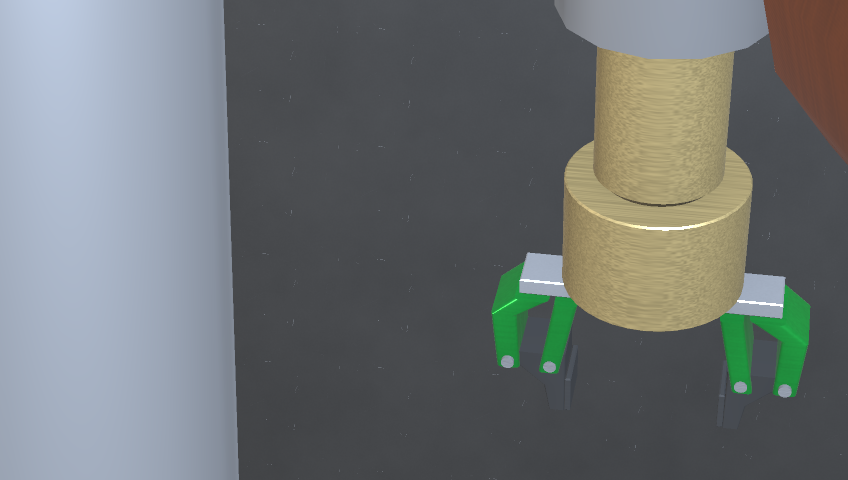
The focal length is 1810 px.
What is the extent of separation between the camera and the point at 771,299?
61.0cm

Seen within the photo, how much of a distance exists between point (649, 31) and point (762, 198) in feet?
1.27

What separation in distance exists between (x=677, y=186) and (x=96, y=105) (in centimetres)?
30.4

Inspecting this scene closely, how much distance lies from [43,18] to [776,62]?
4.88 inches

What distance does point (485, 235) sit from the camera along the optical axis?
926mm

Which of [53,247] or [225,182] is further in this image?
[225,182]

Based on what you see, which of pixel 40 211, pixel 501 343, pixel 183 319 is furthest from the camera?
pixel 501 343

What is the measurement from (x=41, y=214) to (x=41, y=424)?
39 mm

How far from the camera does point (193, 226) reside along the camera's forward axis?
32.6 centimetres

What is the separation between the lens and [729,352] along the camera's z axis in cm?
61.7

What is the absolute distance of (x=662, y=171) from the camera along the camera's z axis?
572 millimetres

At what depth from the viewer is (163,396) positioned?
32.8 centimetres

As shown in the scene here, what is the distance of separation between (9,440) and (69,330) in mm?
24

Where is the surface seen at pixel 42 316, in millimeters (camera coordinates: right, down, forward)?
(-66, 13, 313)

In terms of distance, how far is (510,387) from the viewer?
95.2 centimetres

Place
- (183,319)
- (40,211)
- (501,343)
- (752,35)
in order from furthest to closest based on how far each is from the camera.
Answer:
(501,343), (752,35), (183,319), (40,211)

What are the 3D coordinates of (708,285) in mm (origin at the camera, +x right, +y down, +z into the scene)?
(93, 15, 590)

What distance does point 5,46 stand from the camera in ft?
0.97

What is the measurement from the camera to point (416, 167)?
0.92 meters

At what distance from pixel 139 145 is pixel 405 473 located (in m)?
0.68

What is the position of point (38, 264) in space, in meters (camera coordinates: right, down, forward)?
(-0.066, 0.004, 0.310)
